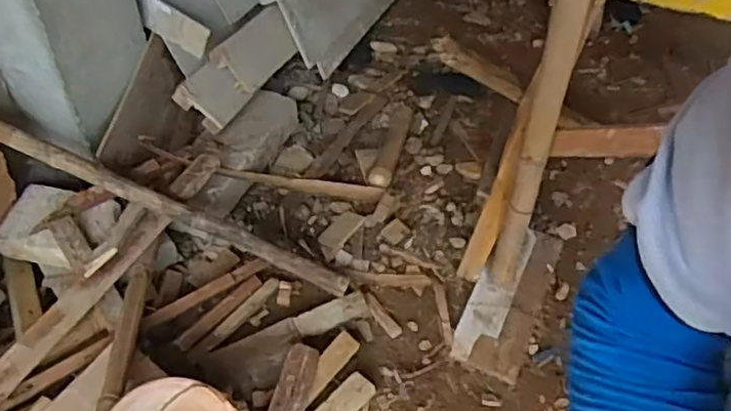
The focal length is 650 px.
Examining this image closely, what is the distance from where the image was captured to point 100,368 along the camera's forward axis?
4.386 feet

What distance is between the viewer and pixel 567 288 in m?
1.664

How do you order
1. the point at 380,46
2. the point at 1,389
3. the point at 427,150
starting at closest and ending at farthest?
the point at 1,389 → the point at 427,150 → the point at 380,46

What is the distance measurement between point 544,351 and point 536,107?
0.579 m

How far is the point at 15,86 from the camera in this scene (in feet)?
5.527

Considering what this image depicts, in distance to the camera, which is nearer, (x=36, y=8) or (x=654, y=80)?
(x=36, y=8)

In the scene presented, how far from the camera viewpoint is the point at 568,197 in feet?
6.316

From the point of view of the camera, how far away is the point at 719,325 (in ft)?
0.919

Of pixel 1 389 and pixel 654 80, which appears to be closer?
pixel 1 389

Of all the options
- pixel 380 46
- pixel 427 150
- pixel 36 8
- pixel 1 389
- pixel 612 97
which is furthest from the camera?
pixel 380 46

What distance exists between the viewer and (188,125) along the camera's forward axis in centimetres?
186.9

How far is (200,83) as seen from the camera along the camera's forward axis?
1.928m

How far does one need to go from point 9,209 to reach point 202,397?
80.2 cm

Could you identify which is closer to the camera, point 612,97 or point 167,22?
point 167,22

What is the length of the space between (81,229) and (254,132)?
24.04 inches

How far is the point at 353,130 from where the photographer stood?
6.966 feet

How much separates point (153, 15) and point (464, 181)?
3.447 ft

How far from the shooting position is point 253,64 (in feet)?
6.864

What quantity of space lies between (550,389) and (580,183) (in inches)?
28.10

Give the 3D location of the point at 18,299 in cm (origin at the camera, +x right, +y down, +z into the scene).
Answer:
(-82.8, 22.5, 151.9)

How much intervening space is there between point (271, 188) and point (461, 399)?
2.622ft

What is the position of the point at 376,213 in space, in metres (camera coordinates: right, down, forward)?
(0.031, 0.023, 1.793)

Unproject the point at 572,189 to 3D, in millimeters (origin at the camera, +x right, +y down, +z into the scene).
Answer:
(612, -48, 1951)
